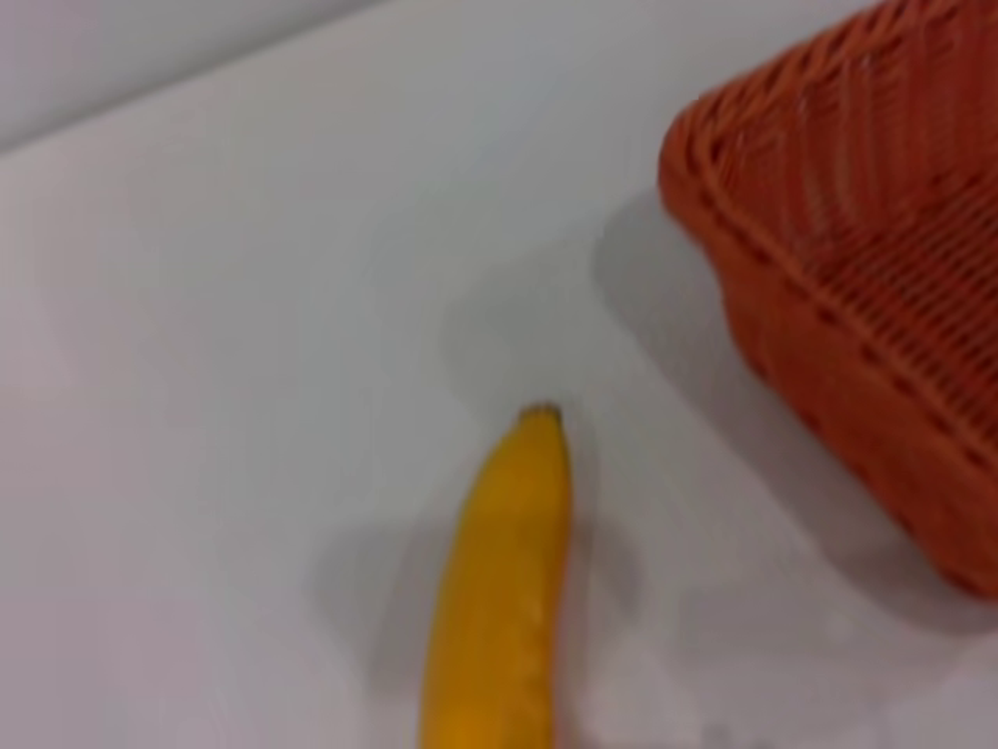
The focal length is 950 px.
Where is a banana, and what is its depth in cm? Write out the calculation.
Pixel: (502, 578)
Edge pixels: (442, 573), (564, 582)
Apparent span = √((564 − 442)² + (582 − 573)²) = 122 px
Real span ≈ 3.7 cm
Distance from the camera = focal length × real span ÷ apparent span = 950 × 3.7 ÷ 122 = 28.8 cm
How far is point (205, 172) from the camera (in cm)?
40.7
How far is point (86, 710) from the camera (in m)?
0.306
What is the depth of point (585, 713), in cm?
29.4
